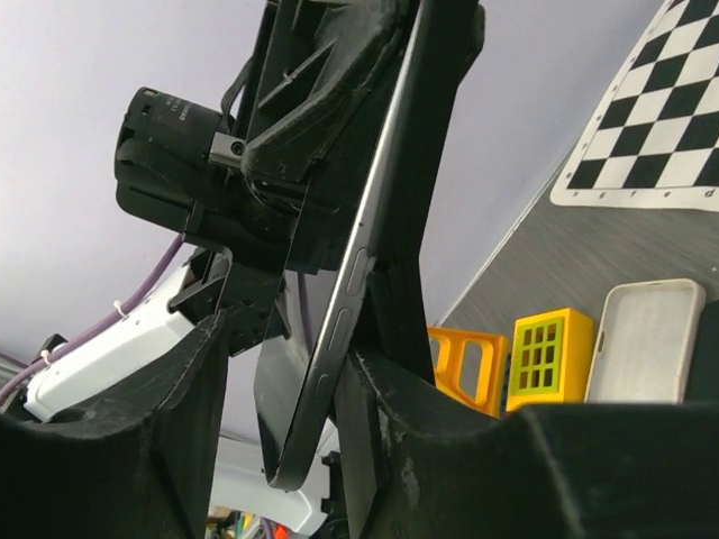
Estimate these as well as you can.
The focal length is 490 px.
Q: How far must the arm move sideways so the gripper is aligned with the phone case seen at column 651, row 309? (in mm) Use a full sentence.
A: I need to move sideways to line up with the phone case seen at column 651, row 309, and the move is 306 mm to the right.
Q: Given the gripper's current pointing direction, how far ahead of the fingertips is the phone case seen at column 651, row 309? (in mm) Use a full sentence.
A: Moving straight along its axis, the tool tip reaches the level of the phone case seen at column 651, row 309 after 150 mm.
